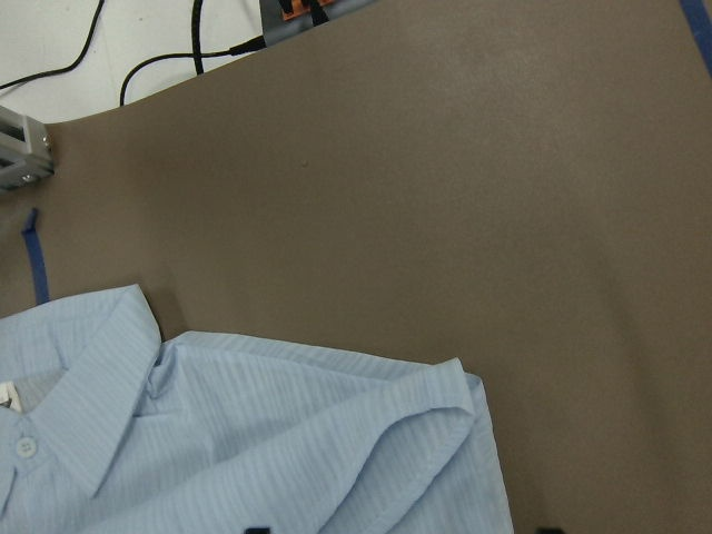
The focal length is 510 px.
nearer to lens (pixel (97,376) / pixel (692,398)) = Pixel (692,398)
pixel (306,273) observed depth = 28.6 cm
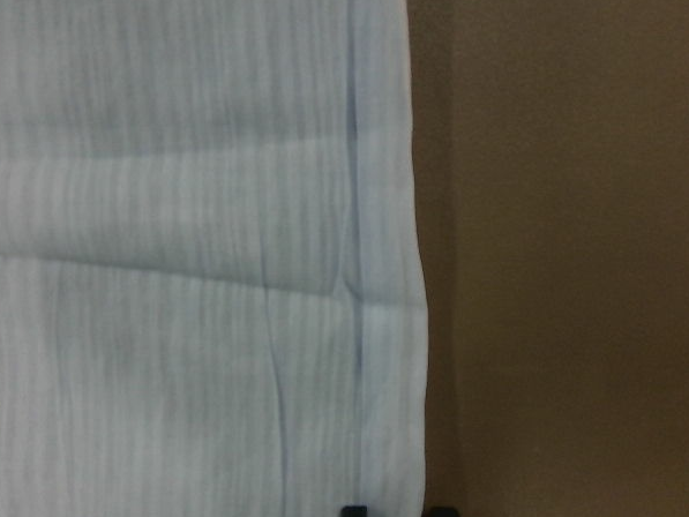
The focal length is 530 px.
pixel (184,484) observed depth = 15.8 cm
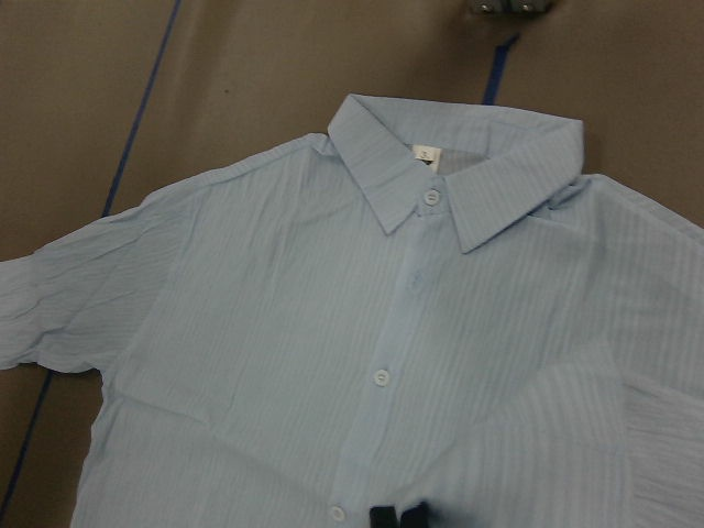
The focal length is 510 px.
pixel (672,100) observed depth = 35.2 cm
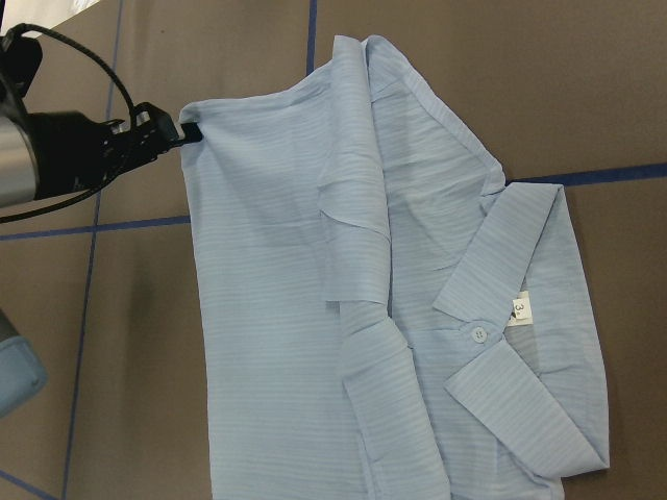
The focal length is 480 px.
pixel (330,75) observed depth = 49.8 cm
